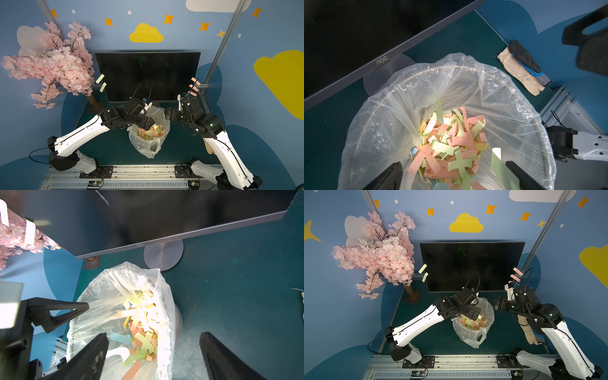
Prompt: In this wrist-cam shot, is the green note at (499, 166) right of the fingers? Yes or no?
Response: yes

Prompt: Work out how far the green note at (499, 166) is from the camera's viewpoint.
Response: 99 mm, roughly.

